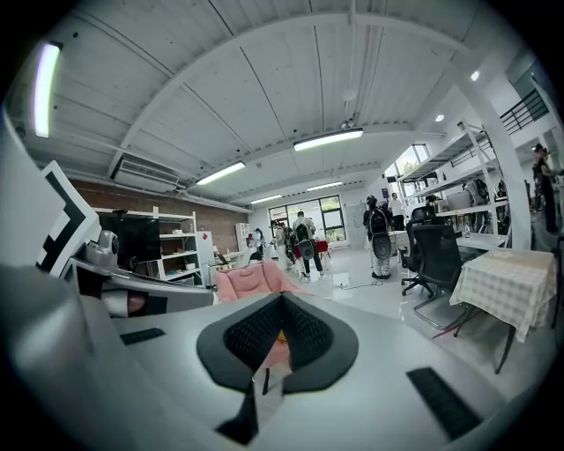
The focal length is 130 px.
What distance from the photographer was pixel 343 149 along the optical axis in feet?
8.97

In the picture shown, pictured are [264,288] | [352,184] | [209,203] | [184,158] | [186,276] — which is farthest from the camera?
[352,184]

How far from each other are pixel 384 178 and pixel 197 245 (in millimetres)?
7118

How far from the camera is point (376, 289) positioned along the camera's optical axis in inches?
68.79

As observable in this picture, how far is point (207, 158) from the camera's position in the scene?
7.706 ft

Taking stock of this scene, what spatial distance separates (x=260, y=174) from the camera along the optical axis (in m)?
3.61

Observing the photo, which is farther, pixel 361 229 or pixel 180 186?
pixel 361 229

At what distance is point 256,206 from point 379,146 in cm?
459.8

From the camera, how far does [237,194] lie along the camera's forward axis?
15.473 feet

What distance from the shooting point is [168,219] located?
8.552ft

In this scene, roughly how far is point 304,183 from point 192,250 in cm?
391.5

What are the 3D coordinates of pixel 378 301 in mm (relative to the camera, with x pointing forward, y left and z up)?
(1439, -1282, -972)

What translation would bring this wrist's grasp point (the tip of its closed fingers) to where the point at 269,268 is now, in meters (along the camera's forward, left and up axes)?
(1.223, 0.128, -0.345)

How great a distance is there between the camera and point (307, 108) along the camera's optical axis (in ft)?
5.17

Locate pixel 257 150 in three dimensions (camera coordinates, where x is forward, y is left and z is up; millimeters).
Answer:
(2464, 502, 1600)

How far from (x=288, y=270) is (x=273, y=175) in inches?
112.03

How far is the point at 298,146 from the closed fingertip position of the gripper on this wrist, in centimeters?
236.7

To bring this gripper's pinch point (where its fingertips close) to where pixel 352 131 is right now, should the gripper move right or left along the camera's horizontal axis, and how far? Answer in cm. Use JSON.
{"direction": "right", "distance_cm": 109.6}

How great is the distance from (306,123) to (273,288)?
8.160 feet

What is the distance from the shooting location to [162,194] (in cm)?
259.4

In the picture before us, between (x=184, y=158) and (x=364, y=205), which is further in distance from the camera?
(x=364, y=205)

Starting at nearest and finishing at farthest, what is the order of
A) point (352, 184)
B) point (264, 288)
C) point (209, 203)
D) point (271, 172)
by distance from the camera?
point (264, 288)
point (271, 172)
point (209, 203)
point (352, 184)

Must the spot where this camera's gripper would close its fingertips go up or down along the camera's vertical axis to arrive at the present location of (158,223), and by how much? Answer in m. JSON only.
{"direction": "up", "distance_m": 0.156}

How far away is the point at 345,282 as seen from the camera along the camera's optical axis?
2.32 metres

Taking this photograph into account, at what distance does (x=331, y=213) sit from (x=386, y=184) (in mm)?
2819

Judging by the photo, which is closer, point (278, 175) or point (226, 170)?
point (226, 170)

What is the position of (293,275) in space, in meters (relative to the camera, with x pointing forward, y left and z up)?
(3.396, -0.297, -1.210)
